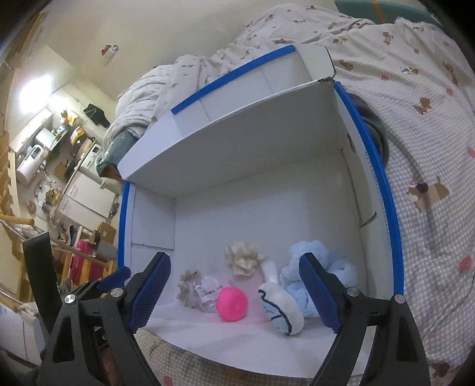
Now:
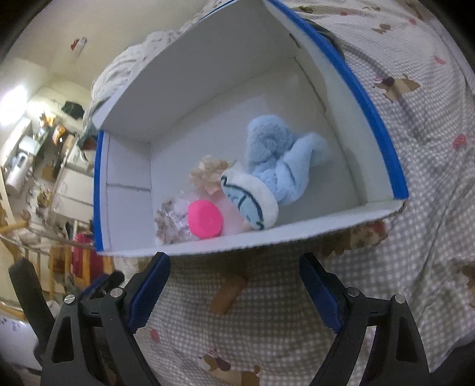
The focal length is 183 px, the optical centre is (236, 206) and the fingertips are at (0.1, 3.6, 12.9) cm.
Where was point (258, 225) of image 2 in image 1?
[285, 333]
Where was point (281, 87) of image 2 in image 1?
[324, 186]
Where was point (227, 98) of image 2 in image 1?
[267, 180]
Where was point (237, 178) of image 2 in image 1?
[275, 297]
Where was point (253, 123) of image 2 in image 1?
[297, 248]
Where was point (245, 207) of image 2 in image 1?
[278, 321]
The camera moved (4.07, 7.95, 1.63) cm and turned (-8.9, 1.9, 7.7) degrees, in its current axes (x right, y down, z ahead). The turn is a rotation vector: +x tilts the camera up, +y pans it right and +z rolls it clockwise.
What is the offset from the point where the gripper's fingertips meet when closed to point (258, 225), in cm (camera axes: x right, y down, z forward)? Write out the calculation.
In image 1: (285, 333)
Lens distortion: too large to triangulate
Estimated depth ~ 14.8 cm
Right of the camera = (x - centre x) * depth / focal length = (258 - 236) * 14.8 / 183 = 1.8 cm
Down from the camera = (y - centre y) * depth / focal length = (225 - 206) * 14.8 / 183 = 1.5 cm
From the fingertips = (right, down, depth) - fingertips = (1.8, 1.5, 14.8) - (0.1, 3.6, 12.9) = (1.7, -2.1, 1.9) cm
Between the fingers? no
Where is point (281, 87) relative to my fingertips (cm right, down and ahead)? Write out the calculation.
In image 1: (324, 186)
Lens distortion: too large to triangulate
Estimated depth ~ 19.4 cm
Right of the camera ~ 5.8 cm
Down from the camera ~ -15.2 cm
From the fingertips = (right, down, depth) - fingertips = (5.8, -15.2, 19.4) - (0.1, 3.6, 12.9) = (5.7, -18.8, 6.5) cm
Between the fingers? no
